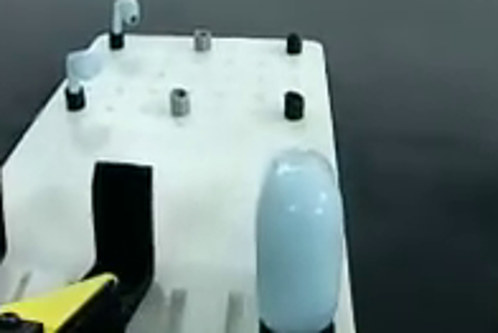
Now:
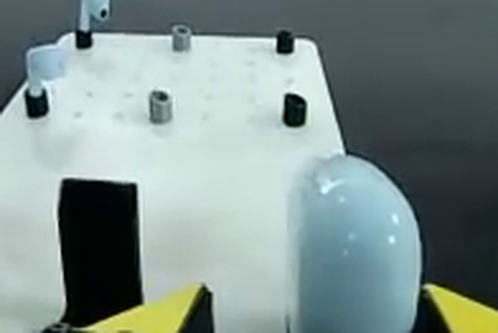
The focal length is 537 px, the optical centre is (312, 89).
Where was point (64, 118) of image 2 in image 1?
[98, 111]
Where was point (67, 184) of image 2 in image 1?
[98, 166]
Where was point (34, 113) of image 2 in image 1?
[73, 107]
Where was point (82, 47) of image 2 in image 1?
[115, 47]
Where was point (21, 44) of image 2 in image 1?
[60, 49]
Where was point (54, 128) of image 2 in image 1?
[90, 120]
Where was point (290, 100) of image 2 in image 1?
[291, 97]
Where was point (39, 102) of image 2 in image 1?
[77, 98]
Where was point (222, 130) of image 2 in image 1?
[232, 123]
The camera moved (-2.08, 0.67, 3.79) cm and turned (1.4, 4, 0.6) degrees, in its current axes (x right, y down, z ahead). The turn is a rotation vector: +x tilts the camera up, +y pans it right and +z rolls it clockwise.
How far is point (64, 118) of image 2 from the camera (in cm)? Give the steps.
Match in image 1: (98, 111)
Lens distortion: too large to triangulate
Estimated depth ≈ 22.6 cm
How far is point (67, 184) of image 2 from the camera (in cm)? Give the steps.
Match in image 1: (98, 166)
Lens distortion: too large to triangulate
Estimated depth ≈ 12.5 cm
